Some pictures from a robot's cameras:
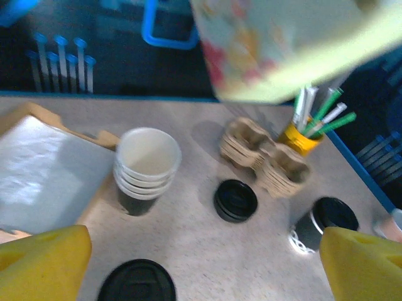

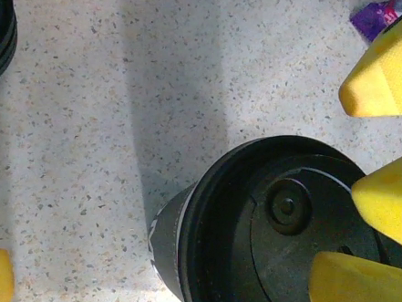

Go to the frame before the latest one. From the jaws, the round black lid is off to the left as seen in the photo.
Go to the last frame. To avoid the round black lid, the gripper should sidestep left.
